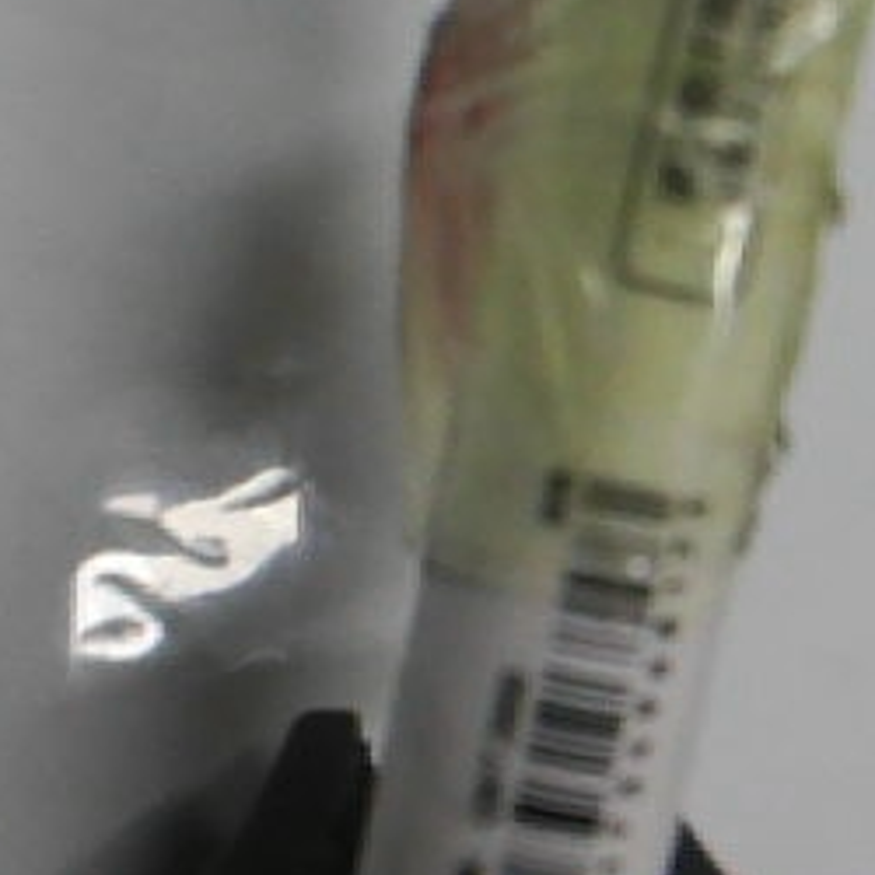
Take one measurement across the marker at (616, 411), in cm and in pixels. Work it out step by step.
Actual size ≈ 1.8 cm
Endpoints: (405, 366), (781, 447)
Apparent size = sqrt((781 - 405)^2 + (447 - 366)^2) = 385 px
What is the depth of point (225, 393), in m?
0.117
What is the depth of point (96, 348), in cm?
11.2
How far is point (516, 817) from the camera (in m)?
0.072
